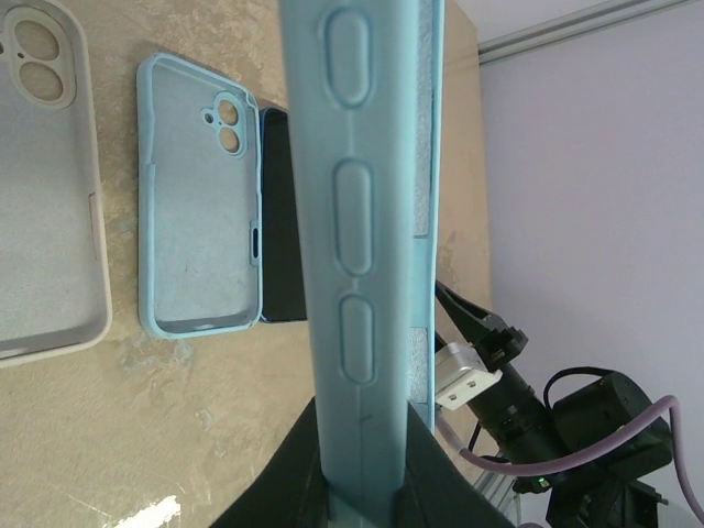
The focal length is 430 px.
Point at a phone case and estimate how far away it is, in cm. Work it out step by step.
Pixel: (199, 147)
Opposite edges: (198, 66), (200, 334)
Apparent span = √((200 - 198)² + (334 - 66)²) = 268 px
Real span ≈ 15.1 cm
Distance from the camera = focal length · real span / apparent span = 430 · 15.1 / 268 = 24.2 cm
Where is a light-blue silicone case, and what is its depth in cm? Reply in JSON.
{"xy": [363, 59], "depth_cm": 4.0}
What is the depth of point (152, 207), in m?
0.22
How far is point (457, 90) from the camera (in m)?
0.62
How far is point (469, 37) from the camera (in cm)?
67.7
